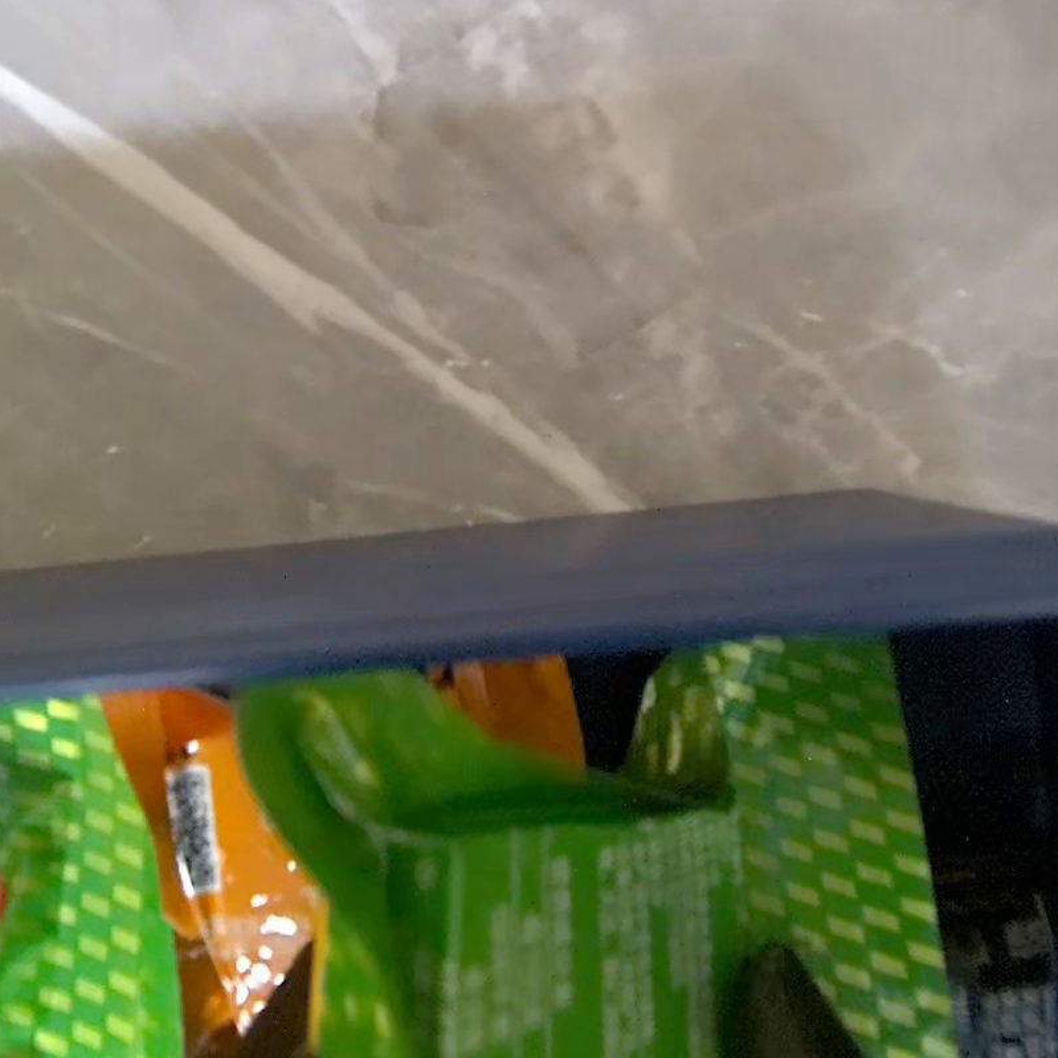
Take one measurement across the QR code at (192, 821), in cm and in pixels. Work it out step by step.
True size ≈ 1.4 cm
Endpoints: (185, 764), (203, 895)
Apparent size = √((203 - 185)² + (895 - 764)²) = 132 px
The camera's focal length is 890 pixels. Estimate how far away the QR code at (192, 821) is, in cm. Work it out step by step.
Distance = focal length × true size / apparent size = 890 × 1.4 / 132 = 9.4 cm
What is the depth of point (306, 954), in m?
0.08
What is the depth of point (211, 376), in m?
0.12
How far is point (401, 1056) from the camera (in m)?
0.06
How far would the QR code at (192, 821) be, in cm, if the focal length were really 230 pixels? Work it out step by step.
Distance = focal length × true size / apparent size = 230 × 1.4 / 132 = 2.4 cm
